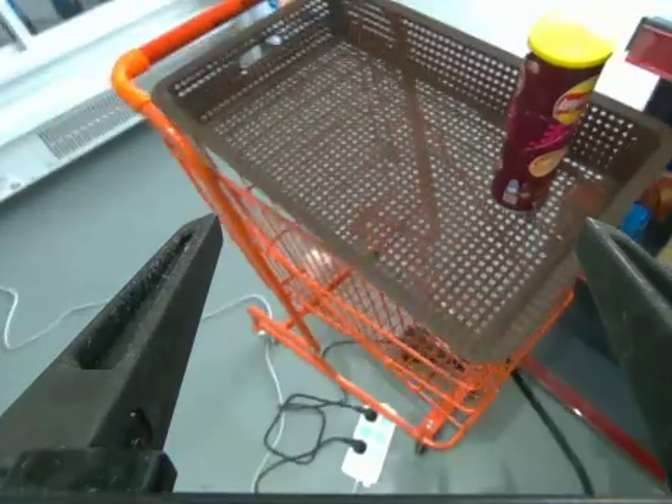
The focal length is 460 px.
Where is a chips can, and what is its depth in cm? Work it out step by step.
Location: (548, 114)
Opposite edges: (511, 102), (574, 129)
Size in the image = sqrt((574 - 511)**2 + (129 - 102)**2) = 69 px
Actual size ~ 6.5 cm
Distance = focal length * actual size / size in the image = 460 * 6.5 / 69 = 43.3 cm
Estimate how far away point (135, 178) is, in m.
1.659
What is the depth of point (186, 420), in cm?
118.3
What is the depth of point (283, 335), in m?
1.223
